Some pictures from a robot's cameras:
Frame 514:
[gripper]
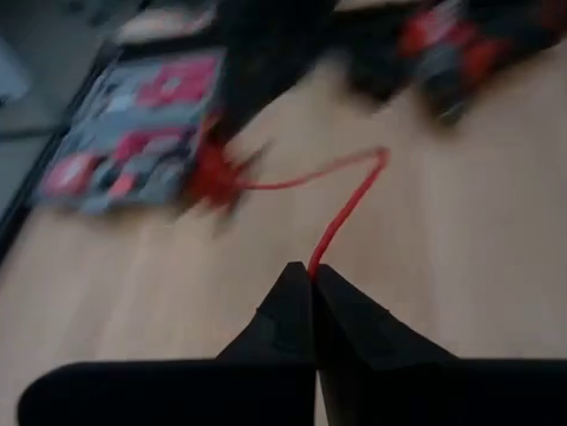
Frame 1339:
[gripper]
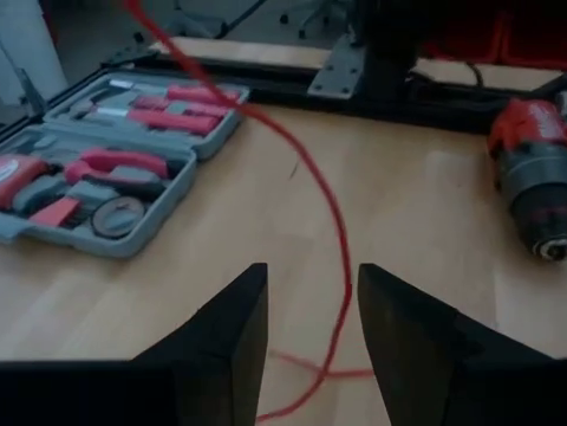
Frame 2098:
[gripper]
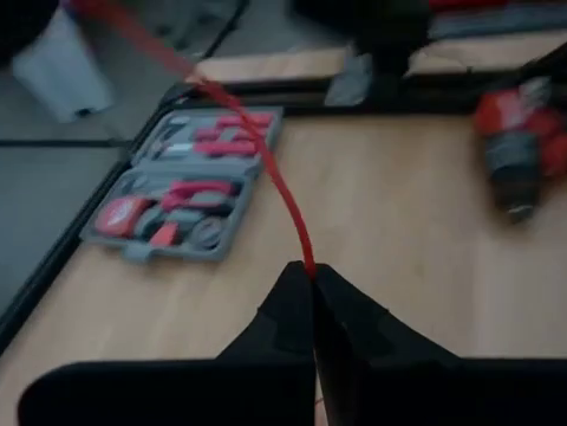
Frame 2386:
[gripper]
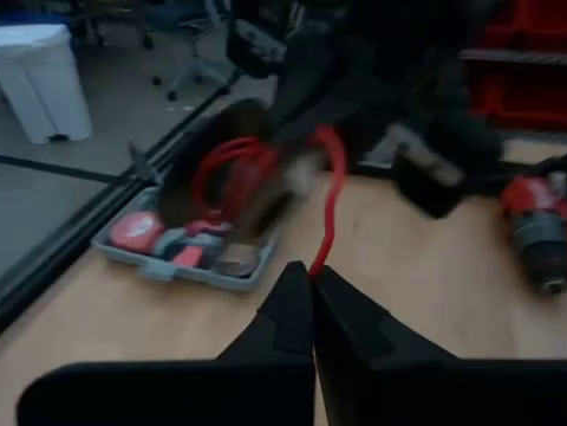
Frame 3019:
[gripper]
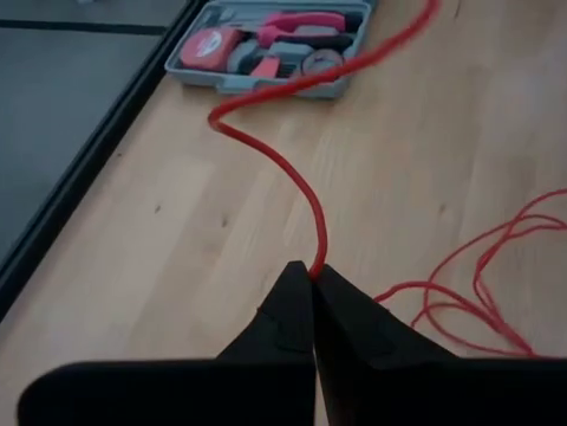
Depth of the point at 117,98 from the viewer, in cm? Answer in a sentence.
The distance between the lens and the point at 117,98 is 41.7 cm.

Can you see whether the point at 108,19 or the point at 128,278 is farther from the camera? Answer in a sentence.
When the point at 108,19 and the point at 128,278 are compared by camera distance, the farther is the point at 108,19.

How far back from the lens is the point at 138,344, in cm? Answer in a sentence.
The image puts the point at 138,344 at a depth of 29.2 cm.

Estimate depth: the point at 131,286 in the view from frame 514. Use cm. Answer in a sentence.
The point at 131,286 in the view from frame 514 lies at roughly 38.7 cm from the camera.

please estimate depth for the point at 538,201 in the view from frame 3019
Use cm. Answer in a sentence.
The point at 538,201 in the view from frame 3019 sits 28.0 cm from the camera.

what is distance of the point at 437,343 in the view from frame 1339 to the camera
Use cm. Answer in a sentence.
The point at 437,343 in the view from frame 1339 lies at roughly 6.4 cm from the camera.

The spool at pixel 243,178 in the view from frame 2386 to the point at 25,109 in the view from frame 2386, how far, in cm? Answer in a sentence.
As the crow flies, the spool at pixel 243,178 in the view from frame 2386 to the point at 25,109 in the view from frame 2386 is 258.8 cm.

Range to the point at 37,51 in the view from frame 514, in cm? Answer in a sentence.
The point at 37,51 in the view from frame 514 has a depth from the camera of 248.8 cm.

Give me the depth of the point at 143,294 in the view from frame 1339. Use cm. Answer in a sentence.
From where the picture was taken, the point at 143,294 in the view from frame 1339 is about 26.8 cm away.

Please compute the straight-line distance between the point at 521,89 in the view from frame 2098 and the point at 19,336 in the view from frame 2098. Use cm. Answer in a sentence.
distance from the point at 521,89 in the view from frame 2098 to the point at 19,336 in the view from frame 2098 is roughly 62.0 cm

